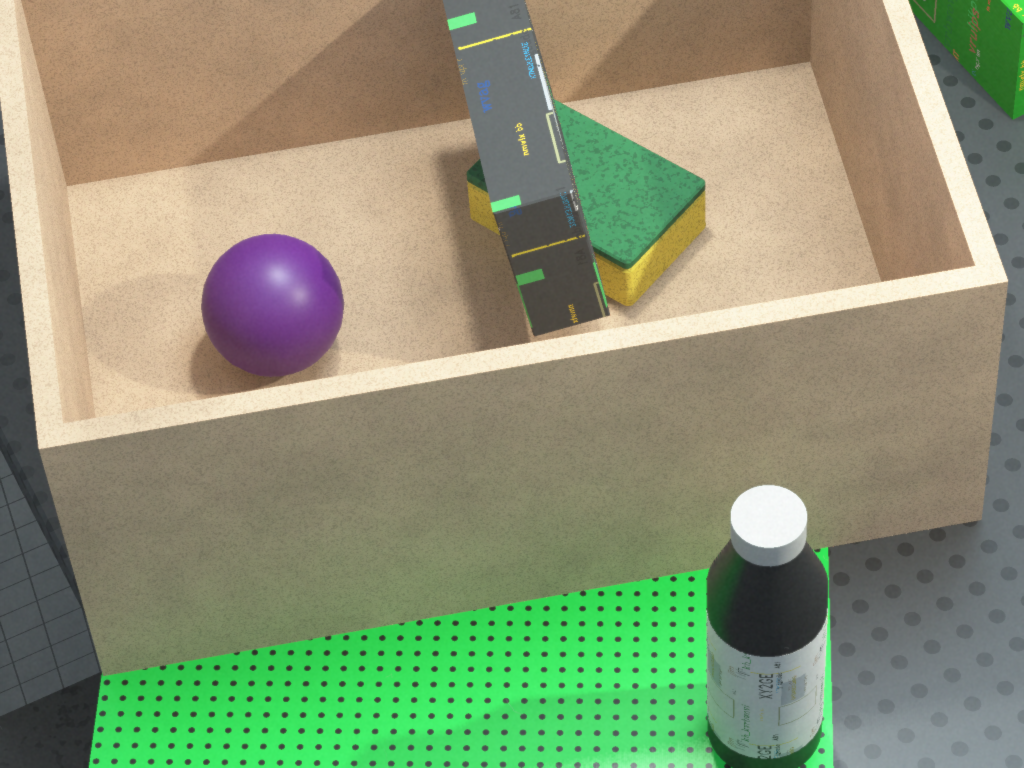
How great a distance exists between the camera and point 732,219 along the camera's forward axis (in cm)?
156.3

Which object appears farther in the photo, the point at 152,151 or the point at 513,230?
the point at 152,151

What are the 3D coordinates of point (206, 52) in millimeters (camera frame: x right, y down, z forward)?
(-147, -159, 1543)

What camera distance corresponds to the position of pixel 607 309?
147.3cm

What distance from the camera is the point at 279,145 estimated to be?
63.12 inches

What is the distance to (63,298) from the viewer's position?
1.431 meters

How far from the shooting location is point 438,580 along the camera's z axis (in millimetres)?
1413

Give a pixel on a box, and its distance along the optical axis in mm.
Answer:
(526,163), 1425 mm

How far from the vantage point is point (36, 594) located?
240.2cm

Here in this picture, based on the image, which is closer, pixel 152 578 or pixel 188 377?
pixel 152 578

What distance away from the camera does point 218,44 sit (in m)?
1.540

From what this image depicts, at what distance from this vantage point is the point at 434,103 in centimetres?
159.9

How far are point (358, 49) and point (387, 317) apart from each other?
0.437 ft

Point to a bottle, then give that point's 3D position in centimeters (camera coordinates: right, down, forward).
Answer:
(766, 635), at (10.2, 10.1, 128.9)

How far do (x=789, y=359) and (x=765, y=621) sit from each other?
0.380 feet

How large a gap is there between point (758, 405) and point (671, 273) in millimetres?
203

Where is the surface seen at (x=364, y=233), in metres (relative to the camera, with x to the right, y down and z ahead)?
(-0.072, -0.074, 1.570)

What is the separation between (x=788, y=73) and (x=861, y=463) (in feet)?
0.956
